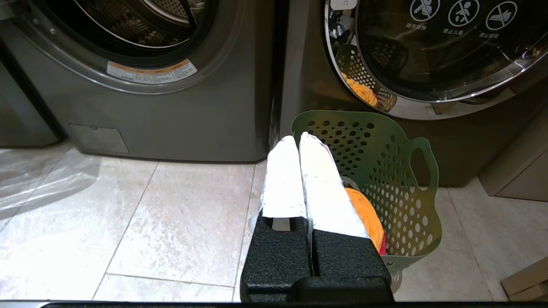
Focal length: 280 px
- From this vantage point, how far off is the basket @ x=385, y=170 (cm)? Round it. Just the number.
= 74
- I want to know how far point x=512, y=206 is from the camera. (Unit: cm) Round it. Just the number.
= 92
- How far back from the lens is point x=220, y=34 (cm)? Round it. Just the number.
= 67
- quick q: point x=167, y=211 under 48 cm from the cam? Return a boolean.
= False
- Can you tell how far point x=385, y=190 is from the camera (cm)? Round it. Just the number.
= 73
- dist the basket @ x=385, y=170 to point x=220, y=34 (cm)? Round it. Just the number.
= 55
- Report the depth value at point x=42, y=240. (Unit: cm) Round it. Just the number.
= 75
